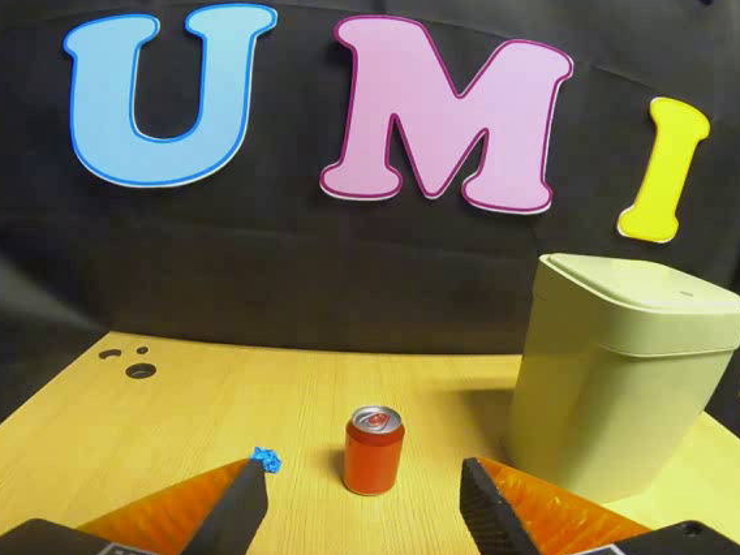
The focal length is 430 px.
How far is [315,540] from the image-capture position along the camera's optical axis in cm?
33.4

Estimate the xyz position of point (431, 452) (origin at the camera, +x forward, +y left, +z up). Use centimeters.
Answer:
(49.3, -8.1, -25.8)

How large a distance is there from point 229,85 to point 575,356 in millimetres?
586

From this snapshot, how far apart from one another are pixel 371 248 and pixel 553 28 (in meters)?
0.512

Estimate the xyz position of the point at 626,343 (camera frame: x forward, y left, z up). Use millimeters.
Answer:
(278, -200, -58)

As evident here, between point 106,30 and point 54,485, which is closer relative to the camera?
point 54,485

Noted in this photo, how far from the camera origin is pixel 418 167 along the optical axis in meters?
0.594

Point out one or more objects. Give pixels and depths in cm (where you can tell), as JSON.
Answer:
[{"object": "pale garbage bin", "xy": [620, 374], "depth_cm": 29.3}, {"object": "blue crumpled paper", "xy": [266, 459]}, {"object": "red pop can", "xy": [374, 450], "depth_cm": 38.4}]

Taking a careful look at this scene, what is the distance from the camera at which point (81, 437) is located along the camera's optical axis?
41.5cm

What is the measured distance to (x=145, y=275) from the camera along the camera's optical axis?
649 mm

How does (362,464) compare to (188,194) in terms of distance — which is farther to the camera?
(188,194)

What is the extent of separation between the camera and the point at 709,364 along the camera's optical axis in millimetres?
285

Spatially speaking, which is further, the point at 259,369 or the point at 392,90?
the point at 259,369

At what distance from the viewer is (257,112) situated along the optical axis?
1.806 ft

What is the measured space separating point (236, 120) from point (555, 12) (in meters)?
0.541

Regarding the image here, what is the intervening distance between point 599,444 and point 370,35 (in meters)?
0.648

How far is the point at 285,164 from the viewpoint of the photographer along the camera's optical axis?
23.16 inches

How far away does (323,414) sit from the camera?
22.18 inches
